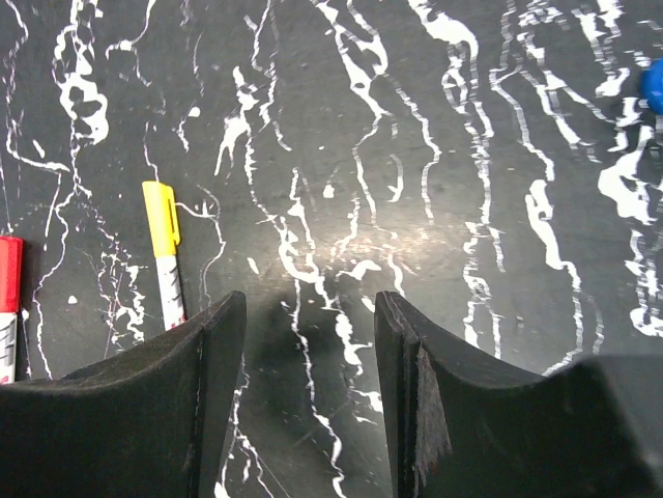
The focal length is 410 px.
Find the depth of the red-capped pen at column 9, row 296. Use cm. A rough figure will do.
21 centimetres

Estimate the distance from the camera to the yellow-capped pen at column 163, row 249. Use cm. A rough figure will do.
22 centimetres

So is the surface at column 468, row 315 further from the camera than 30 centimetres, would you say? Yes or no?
No

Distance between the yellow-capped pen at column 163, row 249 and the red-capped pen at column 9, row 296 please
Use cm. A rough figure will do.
8 centimetres

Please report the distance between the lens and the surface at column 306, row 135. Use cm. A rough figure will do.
23 centimetres

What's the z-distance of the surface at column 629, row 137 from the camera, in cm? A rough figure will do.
24 centimetres

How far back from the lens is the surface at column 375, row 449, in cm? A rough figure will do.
22 centimetres

